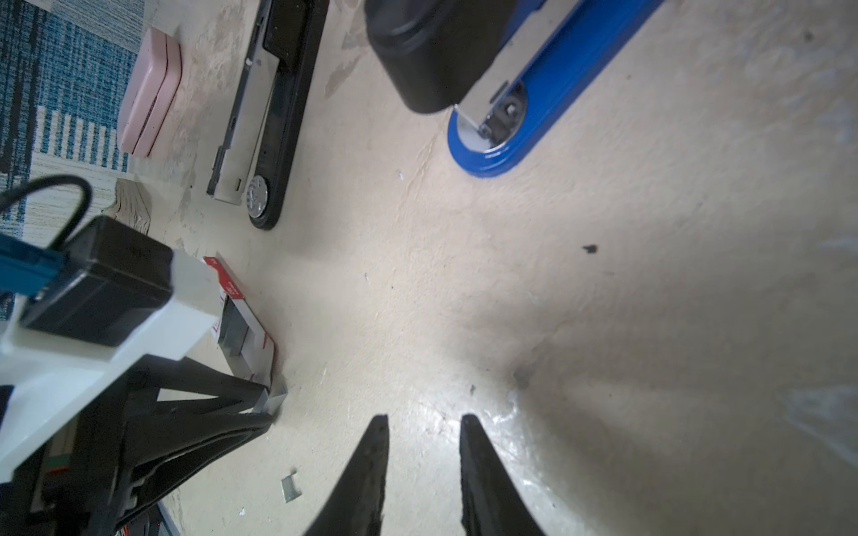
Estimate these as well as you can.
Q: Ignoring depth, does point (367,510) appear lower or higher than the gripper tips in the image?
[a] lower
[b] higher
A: a
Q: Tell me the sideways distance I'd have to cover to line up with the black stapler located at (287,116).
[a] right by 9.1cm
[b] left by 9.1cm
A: b
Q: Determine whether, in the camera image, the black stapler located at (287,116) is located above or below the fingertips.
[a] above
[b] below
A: a
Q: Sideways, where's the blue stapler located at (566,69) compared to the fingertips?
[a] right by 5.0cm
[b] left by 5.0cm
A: a
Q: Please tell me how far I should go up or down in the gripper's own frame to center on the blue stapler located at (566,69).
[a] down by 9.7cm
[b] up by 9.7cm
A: b
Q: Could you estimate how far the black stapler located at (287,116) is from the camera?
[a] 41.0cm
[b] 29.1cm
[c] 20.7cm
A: c
